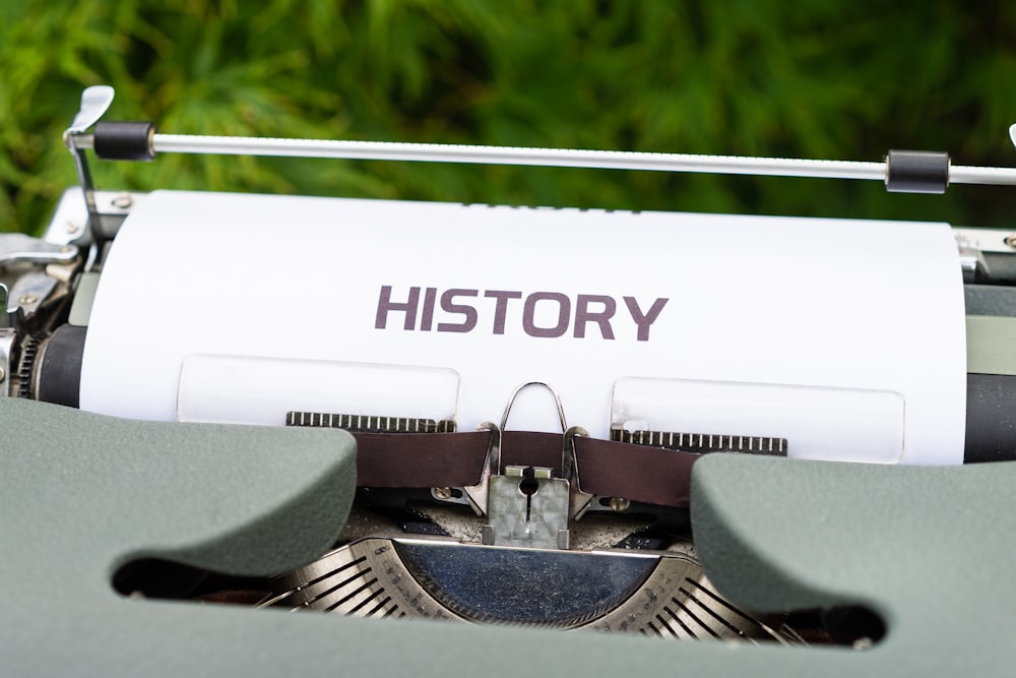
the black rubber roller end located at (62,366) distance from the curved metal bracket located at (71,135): 7.2 cm.
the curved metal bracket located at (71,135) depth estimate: 45.2 cm.
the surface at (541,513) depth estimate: 39.7 cm.
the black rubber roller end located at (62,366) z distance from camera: 41.3 cm.
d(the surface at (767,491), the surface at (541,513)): 5.8 cm.
